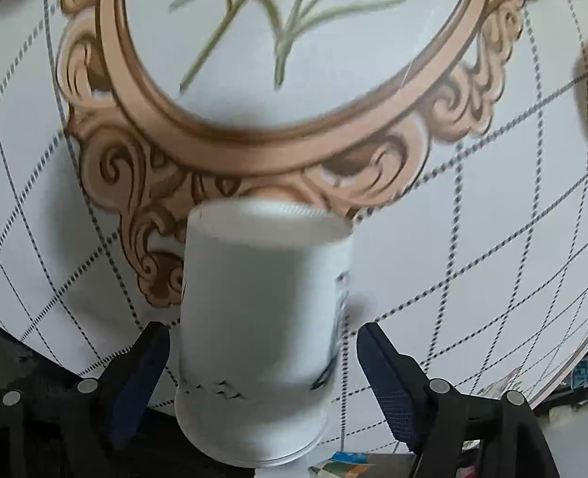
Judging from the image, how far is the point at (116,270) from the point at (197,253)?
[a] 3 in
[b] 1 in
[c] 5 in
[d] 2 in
[a] 3 in
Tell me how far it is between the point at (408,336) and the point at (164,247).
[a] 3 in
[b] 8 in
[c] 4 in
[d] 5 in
[d] 5 in
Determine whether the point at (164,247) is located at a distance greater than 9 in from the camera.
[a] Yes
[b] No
[b] No
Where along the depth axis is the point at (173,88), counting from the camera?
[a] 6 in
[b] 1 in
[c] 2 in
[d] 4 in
[d] 4 in
